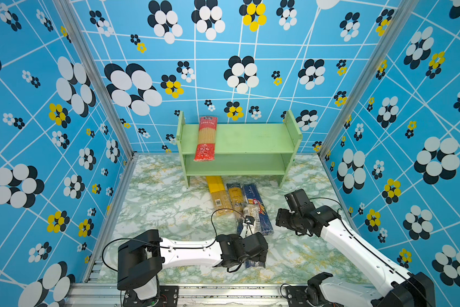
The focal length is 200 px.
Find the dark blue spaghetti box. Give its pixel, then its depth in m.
(251, 196), 0.993 m
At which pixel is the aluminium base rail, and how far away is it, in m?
(203, 305), 0.737 m
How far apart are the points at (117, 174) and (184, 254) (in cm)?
84.0
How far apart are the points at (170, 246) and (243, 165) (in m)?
0.625
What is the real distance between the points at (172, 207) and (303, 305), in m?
0.676
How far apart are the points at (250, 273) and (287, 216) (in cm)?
28.1
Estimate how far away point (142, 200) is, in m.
1.024
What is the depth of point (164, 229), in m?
0.927
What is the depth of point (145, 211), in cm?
98.3
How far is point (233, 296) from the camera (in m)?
0.765
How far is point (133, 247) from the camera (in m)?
0.460
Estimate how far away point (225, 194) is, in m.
1.016
